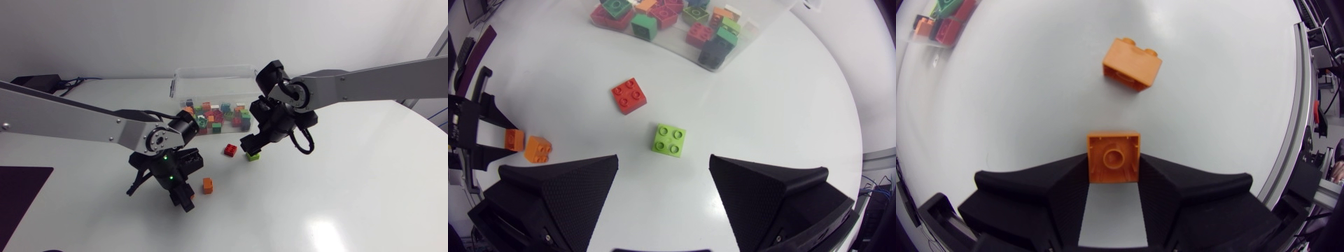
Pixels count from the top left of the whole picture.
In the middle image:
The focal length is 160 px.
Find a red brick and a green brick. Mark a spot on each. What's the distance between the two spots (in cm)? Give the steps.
Red brick: pixel (630, 94), depth ≈ 17.9 cm
Green brick: pixel (670, 140), depth ≈ 17.1 cm
Gap in the image plane ≈ 6.9 cm
Depth gap = 17.9 - 17.1 = 0.8 cm
Distance = √(gap in the image plane² + depth gap²) = √(6.9² + 0.8²) = 6.9 cm
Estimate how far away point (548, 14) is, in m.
0.23
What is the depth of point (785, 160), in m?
0.19
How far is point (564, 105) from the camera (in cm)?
19.1
